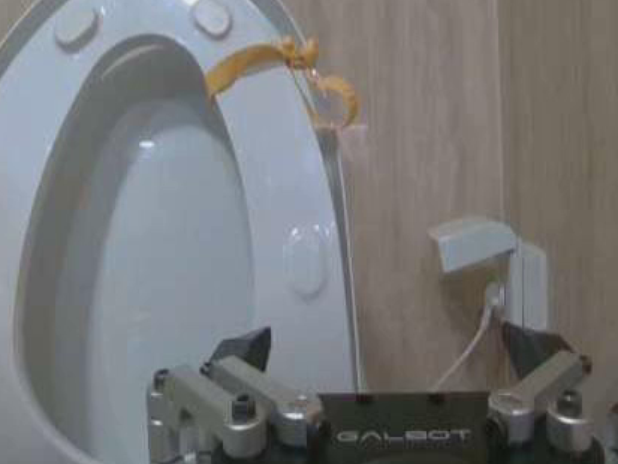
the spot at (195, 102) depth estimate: 51.1 cm.
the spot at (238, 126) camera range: 45.1 cm.
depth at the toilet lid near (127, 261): 51.2 cm.
